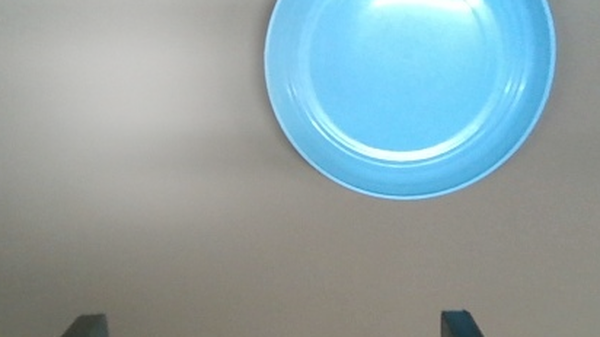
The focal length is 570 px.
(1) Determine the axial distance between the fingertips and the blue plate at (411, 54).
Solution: approximately 0.247 meters
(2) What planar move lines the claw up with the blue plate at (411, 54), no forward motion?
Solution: 0.083 meters right and 0.074 meters up
